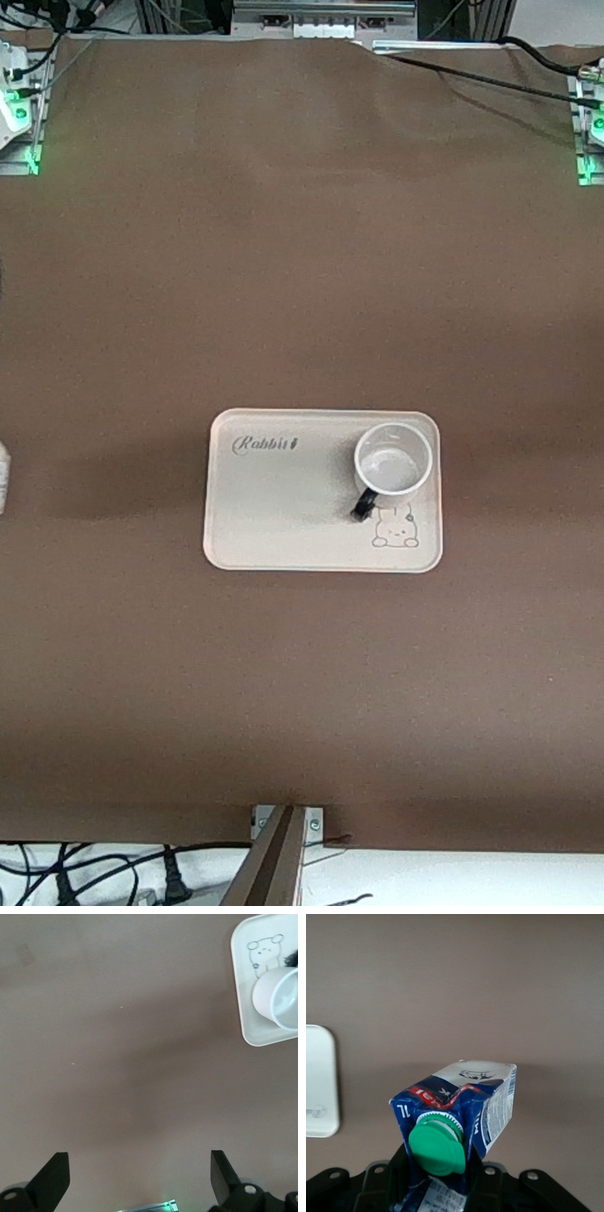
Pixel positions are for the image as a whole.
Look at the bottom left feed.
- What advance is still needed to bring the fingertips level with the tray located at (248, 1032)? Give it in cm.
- The axial distance from the jaws to the tray located at (248, 1032) is 30.0 cm.
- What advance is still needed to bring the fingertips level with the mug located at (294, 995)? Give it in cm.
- The axial distance from the jaws to the mug located at (294, 995) is 28.6 cm.
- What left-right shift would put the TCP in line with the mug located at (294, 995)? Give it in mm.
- The left/right gap between the gripper fingers and the mug located at (294, 995) measures 262 mm to the right.
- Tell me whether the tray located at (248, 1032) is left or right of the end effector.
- Horizontally, the tray located at (248, 1032) is offset from the gripper to the right.
